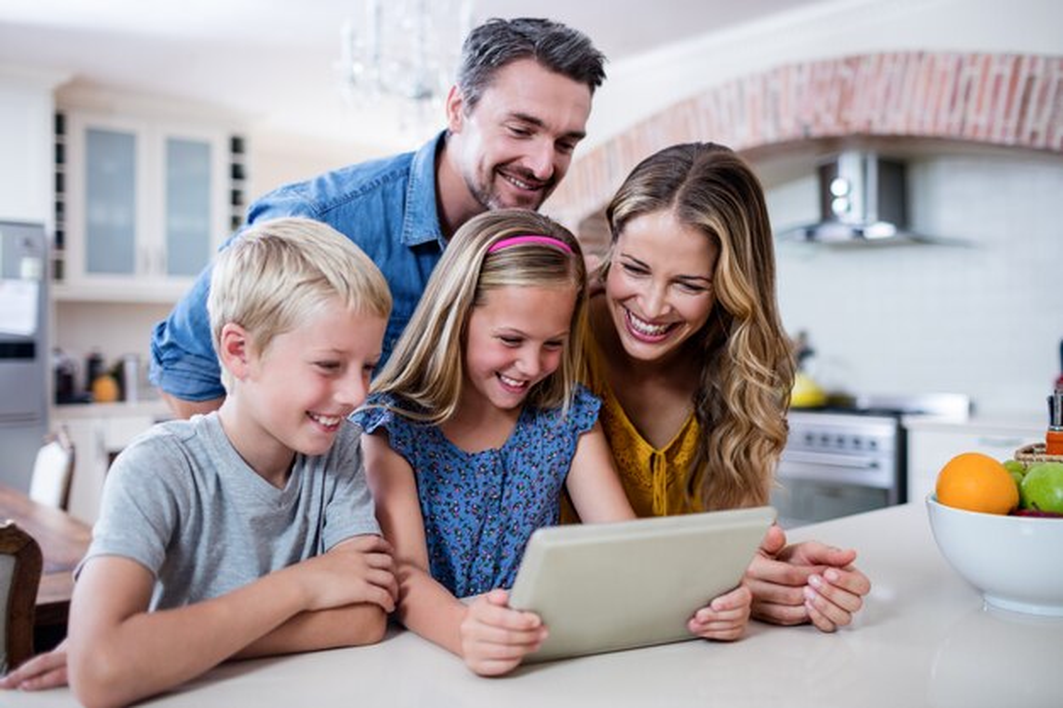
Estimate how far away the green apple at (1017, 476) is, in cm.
114.7
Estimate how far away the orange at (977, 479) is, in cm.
107.3
